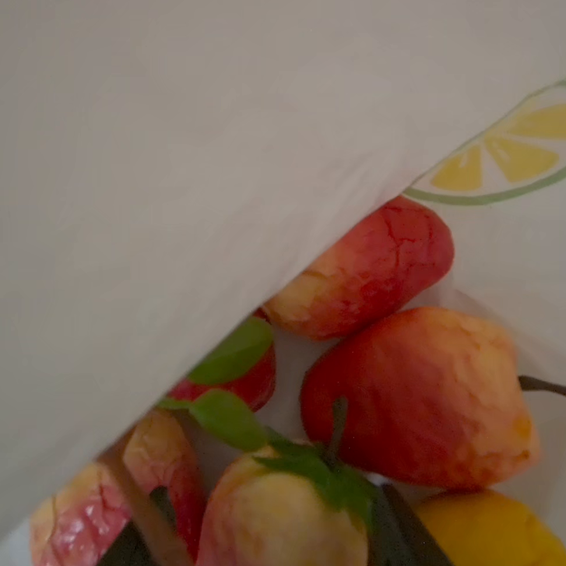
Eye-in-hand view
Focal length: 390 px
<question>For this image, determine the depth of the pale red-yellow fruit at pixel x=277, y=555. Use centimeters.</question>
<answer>9.7</answer>
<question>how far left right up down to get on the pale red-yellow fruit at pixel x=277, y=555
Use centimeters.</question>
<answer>right by 0.2 and down by 1.2</answer>
